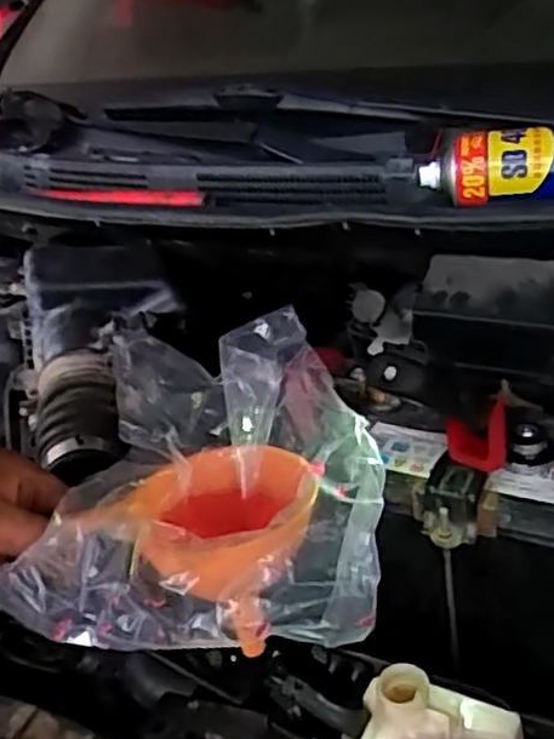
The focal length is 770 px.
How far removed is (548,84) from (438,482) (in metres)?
0.529

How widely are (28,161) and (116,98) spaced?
14.4 centimetres

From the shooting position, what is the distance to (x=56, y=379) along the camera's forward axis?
0.645 meters

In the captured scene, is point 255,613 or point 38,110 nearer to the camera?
point 255,613

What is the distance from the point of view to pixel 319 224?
0.694 meters

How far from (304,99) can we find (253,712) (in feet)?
2.036

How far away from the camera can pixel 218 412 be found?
20.04 inches

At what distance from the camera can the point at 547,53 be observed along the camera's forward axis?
823 mm

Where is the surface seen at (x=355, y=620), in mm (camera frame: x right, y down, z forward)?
(39, 123, 382)

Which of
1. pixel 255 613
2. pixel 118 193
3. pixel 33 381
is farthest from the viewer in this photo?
pixel 118 193

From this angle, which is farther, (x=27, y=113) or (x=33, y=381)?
(x=27, y=113)

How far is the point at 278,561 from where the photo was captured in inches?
15.33

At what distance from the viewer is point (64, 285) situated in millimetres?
697

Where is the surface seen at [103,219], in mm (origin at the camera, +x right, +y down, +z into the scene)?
(-179, -155, 795)

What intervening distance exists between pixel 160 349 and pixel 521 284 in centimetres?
33.1

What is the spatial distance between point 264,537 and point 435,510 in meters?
0.175

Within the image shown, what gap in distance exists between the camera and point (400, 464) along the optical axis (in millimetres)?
574

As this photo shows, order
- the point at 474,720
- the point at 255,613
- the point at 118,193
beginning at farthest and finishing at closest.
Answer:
the point at 118,193 > the point at 474,720 > the point at 255,613

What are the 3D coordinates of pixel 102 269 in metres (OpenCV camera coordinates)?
(-0.161, -0.093, 0.714)

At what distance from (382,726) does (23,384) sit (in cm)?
44.4

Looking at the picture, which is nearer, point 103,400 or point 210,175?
point 103,400

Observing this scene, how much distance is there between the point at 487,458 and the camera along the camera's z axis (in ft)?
1.738

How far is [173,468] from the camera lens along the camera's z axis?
47.7cm
